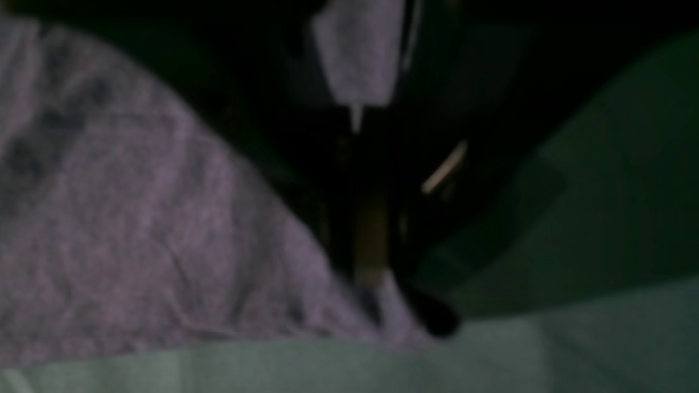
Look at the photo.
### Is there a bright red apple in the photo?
No, there is no bright red apple in view.

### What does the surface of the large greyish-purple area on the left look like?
Mottled, with soft creases

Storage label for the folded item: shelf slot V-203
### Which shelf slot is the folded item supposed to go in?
Shelf slot V-203

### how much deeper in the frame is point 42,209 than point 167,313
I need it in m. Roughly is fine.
0.04m

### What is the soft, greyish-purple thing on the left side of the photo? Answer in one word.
Cloth

